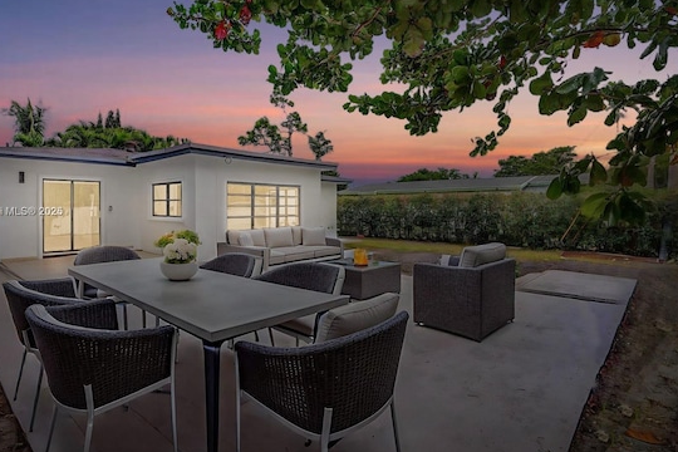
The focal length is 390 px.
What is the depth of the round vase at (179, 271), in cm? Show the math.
Edges: (160, 270), (198, 270)
Physical size ≈ 29.4 cm
Size in the image = 198 − 160 = 38 px
Distance = focal length × physical size / size in the image = 390 × 29.4 / 38 = 301.7 cm
